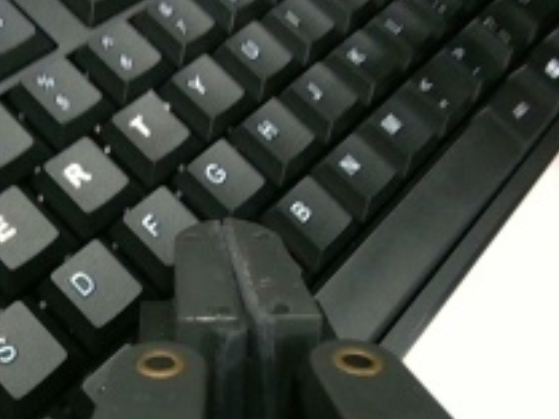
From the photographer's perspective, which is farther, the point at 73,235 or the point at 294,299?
the point at 73,235

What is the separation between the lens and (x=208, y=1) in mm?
151

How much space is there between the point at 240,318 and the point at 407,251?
7.0cm

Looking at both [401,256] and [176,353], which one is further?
[401,256]

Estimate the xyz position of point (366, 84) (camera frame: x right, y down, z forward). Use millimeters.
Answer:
(21, -32, 157)

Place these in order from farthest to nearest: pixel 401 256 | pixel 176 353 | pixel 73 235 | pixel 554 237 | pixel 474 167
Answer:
pixel 554 237, pixel 474 167, pixel 401 256, pixel 73 235, pixel 176 353

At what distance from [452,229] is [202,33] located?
0.076 metres

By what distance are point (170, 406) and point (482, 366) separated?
4.48 inches

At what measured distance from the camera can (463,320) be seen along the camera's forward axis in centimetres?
15.9

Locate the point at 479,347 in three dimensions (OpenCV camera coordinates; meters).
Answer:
(0.050, 0.035, 0.157)

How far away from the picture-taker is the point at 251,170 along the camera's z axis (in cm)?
13.1

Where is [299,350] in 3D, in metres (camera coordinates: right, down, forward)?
(0.002, 0.019, 0.078)

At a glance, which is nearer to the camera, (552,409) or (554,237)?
(552,409)

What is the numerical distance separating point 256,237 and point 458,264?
0.070 m

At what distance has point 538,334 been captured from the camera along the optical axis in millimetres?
166

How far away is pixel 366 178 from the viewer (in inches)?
5.63

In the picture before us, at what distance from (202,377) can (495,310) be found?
0.384ft

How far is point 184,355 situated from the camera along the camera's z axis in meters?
0.070

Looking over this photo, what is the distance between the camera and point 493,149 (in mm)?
164

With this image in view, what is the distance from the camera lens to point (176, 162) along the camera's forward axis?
0.420ft

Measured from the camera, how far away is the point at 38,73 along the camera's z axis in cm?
12.1

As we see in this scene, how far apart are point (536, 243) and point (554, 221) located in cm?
1.2

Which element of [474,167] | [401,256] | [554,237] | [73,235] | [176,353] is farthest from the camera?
[554,237]
